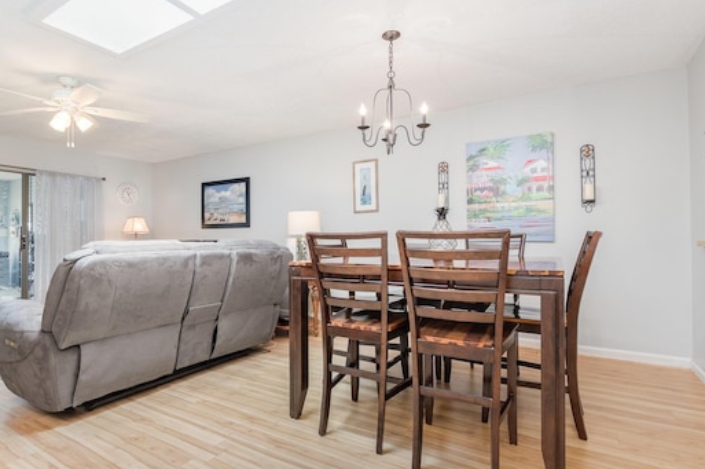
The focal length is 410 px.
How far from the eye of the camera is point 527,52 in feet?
9.60

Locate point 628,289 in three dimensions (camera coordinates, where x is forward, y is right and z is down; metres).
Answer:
(3.48, 2.24, 0.44)

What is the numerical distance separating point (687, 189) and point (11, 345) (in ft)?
15.4

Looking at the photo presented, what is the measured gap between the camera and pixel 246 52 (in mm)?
2763

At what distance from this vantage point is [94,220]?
5.71 metres

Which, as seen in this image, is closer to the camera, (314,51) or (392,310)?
(392,310)

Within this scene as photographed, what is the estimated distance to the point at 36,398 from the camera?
219 cm

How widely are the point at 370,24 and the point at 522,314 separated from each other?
6.36 ft

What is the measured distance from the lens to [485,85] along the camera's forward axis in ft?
11.7

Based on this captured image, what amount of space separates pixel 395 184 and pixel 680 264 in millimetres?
2508

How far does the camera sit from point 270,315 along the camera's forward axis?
3.52 m

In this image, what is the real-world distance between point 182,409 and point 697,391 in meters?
3.26

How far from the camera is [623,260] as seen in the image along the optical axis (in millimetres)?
3497

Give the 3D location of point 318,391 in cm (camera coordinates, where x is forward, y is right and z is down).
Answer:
(270, -23, 103)

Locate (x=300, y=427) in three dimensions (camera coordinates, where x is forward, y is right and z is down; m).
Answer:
(2.19, -0.29, 1.03)

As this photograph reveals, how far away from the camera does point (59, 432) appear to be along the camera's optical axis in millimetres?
2048

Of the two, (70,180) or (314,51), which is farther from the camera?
(70,180)

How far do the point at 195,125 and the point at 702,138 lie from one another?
458cm

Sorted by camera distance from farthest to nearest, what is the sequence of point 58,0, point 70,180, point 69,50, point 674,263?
point 70,180
point 674,263
point 69,50
point 58,0

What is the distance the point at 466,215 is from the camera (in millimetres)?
4097

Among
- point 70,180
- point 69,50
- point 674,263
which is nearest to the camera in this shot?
point 69,50

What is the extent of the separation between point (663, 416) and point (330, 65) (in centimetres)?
305

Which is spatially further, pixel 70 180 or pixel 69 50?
pixel 70 180
